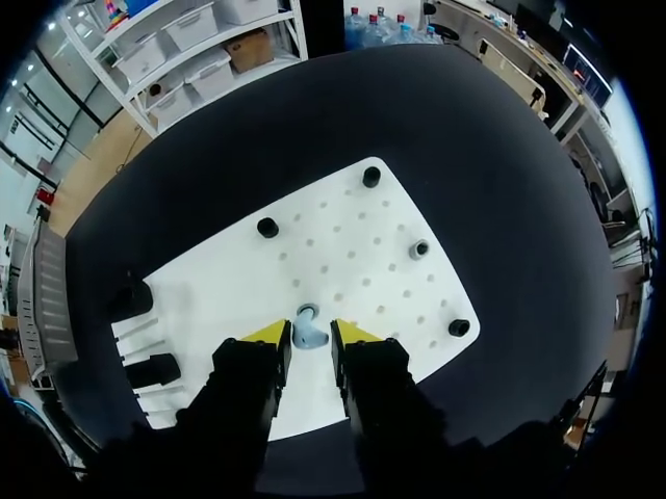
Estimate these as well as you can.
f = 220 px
Camera distance of the small pale blue earbud near (308, 331)? 0.09 meters
At what distance from the camera does the spot at pixel (277, 121) appear? 0.19 meters
Which is nearer in depth, the spot at pixel (261, 321) or the spot at pixel (135, 206)? the spot at pixel (261, 321)
What's the distance from my viewpoint to the spot at pixel (220, 309)? 0.14 meters
Which one's nearer, the spot at pixel (138, 208) or the spot at pixel (492, 288)? the spot at pixel (492, 288)
